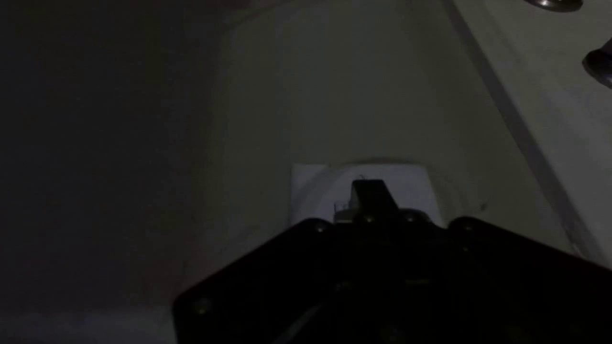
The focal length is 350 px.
Tell me the distance from the camera to pixel (532,110). In millimetres, please. Just the number.
Answer: 264
Which object lies further away from the lens, pixel (473,15) or the switch at (317,191)?
Answer: pixel (473,15)
Please tell me the depth of pixel (459,174) as seen from the camera. In millimetres, please. Just the number.
Answer: 225
Given 100 mm, is pixel (158,238) nearer the camera than that? Write 1 for yes and 0 for no.
Answer: 0
Determine whether pixel (60,63) is positioned farther from the camera than pixel (505,183). Write 1 for yes and 0 for no.
Answer: 1
